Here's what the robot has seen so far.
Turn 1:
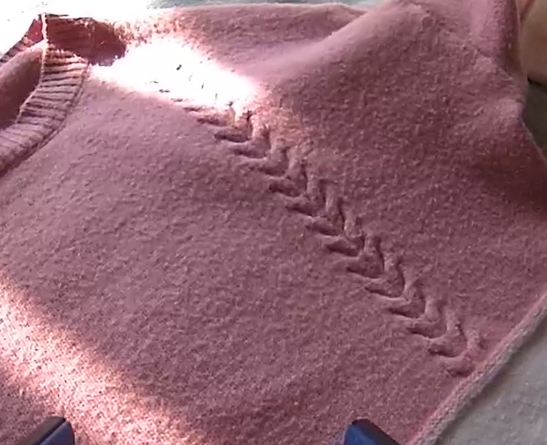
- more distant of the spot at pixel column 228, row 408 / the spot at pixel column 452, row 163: the spot at pixel column 452, row 163
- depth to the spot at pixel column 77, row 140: 229 millimetres
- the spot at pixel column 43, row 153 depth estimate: 225 millimetres
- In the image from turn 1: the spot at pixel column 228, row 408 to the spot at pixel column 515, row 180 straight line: 157 millimetres
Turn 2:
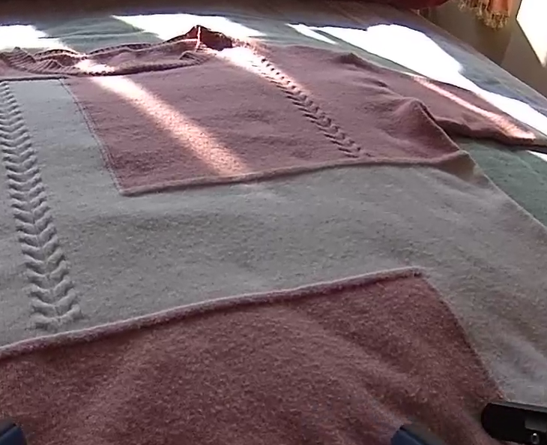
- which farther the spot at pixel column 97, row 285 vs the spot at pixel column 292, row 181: the spot at pixel column 292, row 181
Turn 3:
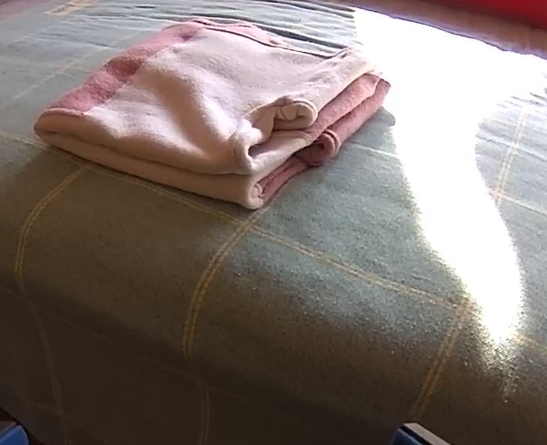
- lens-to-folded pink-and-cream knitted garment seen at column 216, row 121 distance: 409 millimetres
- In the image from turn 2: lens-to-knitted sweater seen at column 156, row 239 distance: 284 millimetres
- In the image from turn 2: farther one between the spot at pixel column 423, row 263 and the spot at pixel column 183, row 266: the spot at pixel column 423, row 263
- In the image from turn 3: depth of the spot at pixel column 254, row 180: 382 millimetres
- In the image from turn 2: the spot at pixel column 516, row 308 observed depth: 311 millimetres
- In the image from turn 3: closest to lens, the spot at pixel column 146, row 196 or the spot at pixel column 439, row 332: the spot at pixel column 439, row 332
